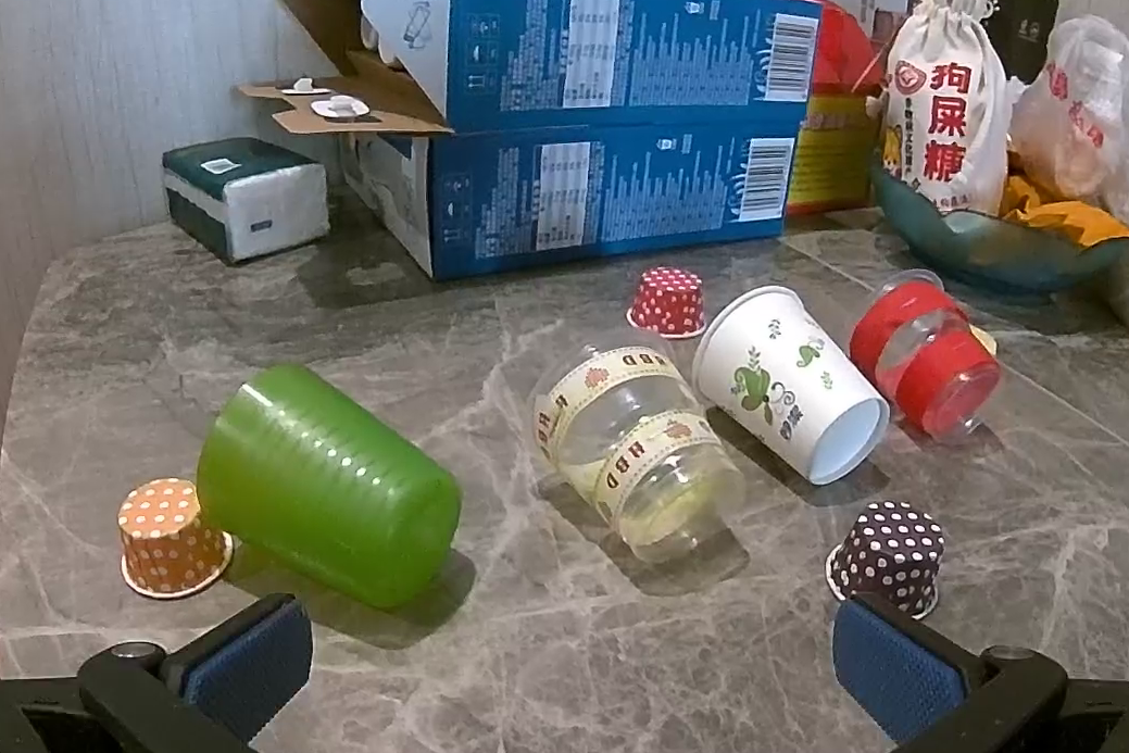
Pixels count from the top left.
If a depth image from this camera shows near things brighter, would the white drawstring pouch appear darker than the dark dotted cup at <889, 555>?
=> yes
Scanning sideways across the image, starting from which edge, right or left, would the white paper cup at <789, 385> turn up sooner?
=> right
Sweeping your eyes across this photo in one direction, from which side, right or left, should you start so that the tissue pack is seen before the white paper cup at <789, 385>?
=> left
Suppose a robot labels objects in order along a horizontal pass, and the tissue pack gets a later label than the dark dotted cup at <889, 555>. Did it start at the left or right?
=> right
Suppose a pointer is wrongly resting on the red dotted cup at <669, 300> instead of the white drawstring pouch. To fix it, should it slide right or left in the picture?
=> right
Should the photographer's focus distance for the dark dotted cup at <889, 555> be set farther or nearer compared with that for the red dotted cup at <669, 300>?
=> nearer
